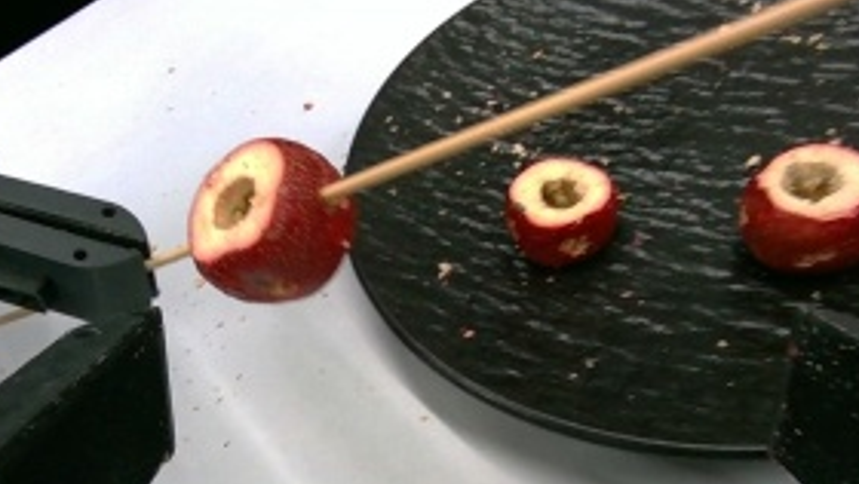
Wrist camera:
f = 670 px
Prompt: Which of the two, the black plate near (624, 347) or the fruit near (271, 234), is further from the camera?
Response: The black plate, it's more distant.

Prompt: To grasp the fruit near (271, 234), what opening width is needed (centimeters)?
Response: I'd say 3.0 cm.

